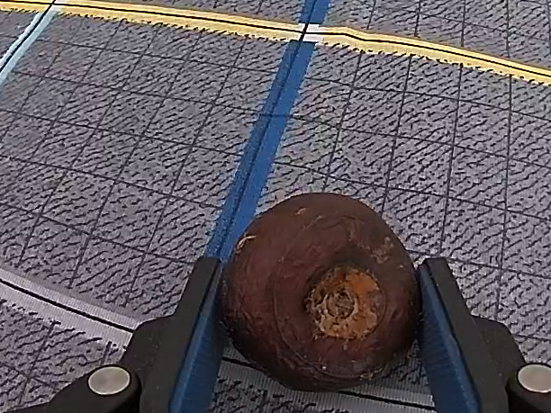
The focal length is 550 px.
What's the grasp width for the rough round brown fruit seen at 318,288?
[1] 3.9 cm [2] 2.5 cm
1
